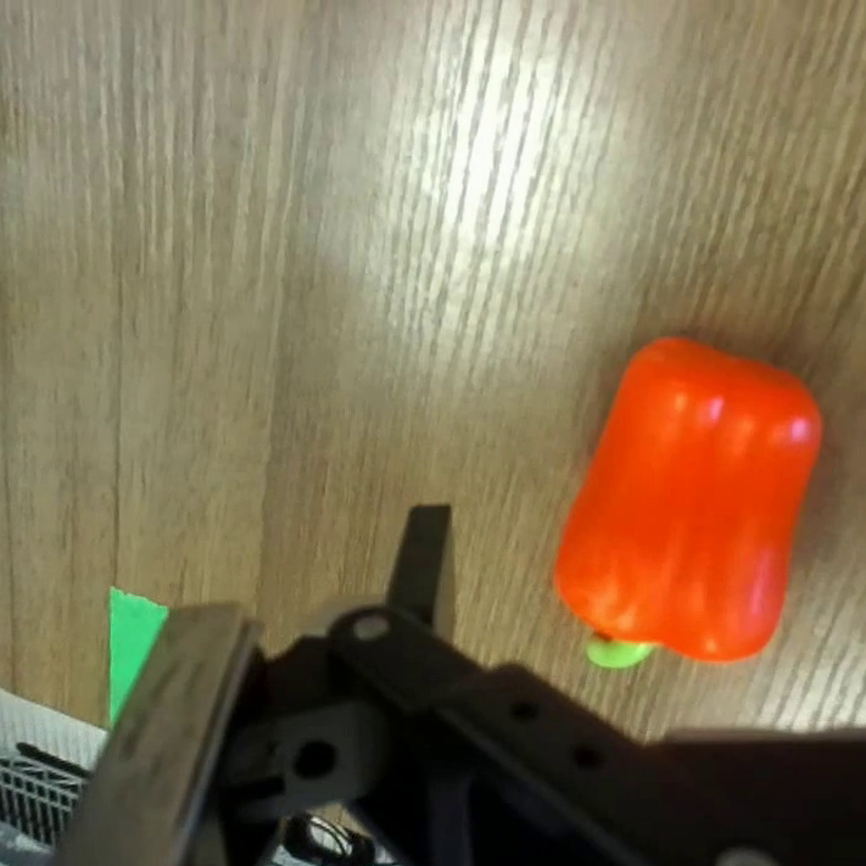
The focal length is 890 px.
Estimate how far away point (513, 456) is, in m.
0.216
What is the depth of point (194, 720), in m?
0.096
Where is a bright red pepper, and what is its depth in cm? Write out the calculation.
Location: (671, 564)
Edges: (655, 642), (723, 353)
Apparent span = √((723 - 655)² + (642 - 353)²) = 297 px
Physical span ≈ 6.0 cm
Distance from the camera = focal length × physical span / apparent span = 890 × 6.0 / 297 = 18.0 cm
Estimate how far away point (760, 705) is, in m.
0.224
